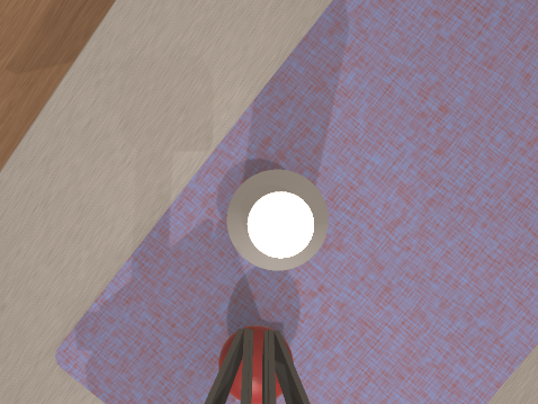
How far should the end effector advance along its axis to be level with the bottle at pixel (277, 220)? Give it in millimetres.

For the fingertips to be even with the bottle at pixel (277, 220), the arm must advance 81 millimetres.

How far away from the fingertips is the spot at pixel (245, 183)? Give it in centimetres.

The straight-line distance between the gripper tips and the spot at pixel (245, 183) is 13 centimetres.

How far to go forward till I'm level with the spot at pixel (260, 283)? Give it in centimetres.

Measured along the approach axis, the fingertips are short of the spot at pixel (260, 283) by 19 centimetres.

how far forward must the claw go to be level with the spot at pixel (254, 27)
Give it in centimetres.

Ignoring sideways offset, the spot at pixel (254, 27) is ahead of the fingertips along the gripper's axis by 29 centimetres.

